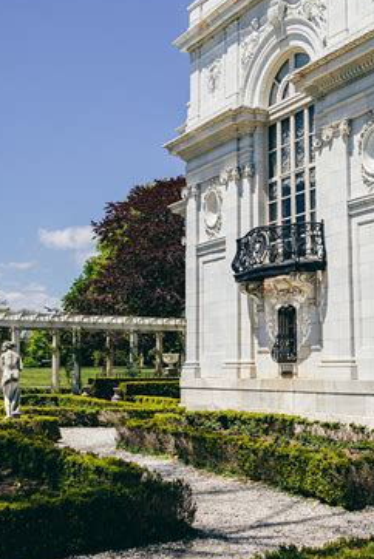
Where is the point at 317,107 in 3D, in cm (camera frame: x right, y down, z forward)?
(412, -543, 2185)

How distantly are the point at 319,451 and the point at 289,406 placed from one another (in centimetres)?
1034

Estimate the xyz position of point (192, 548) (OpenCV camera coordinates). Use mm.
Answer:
(75, 3288, 8607)

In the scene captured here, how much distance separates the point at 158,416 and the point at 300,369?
18.6ft

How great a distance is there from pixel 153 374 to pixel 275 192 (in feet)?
70.6

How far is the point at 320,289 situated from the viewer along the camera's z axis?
2126 cm

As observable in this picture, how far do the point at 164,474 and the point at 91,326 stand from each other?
25836mm

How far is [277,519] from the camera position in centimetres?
997

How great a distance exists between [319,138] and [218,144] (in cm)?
624

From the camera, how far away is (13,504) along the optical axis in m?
8.58

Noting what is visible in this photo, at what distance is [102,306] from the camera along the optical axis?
156ft

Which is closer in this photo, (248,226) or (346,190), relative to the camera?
(346,190)

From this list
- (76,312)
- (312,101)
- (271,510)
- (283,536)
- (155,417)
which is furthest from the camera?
(76,312)

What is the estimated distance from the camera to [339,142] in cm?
2072

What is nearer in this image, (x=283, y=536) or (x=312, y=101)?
(x=283, y=536)

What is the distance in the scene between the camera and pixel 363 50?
19376mm

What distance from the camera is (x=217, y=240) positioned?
2721 cm

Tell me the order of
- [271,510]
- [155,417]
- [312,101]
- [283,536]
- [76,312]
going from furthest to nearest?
[76,312], [312,101], [155,417], [271,510], [283,536]

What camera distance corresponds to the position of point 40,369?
238 ft

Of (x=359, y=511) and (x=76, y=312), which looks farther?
(x=76, y=312)

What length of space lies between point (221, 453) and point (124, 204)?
38574 millimetres

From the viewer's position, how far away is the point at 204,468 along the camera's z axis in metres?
14.3

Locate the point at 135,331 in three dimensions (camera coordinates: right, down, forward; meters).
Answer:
(-2.92, 2.98, 40.91)
